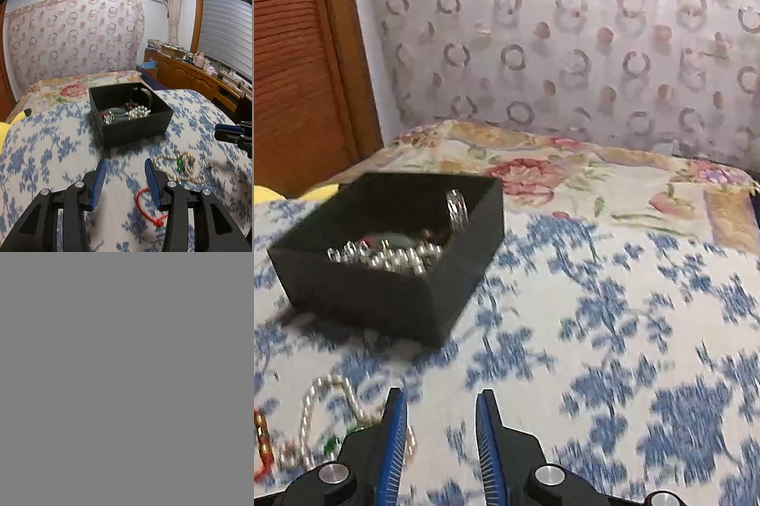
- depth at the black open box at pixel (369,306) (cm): 22
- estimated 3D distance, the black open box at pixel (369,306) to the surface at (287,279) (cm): 7
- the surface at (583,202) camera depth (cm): 100
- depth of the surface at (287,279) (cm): 23
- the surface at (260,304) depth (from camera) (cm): 26
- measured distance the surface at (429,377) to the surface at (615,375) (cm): 11
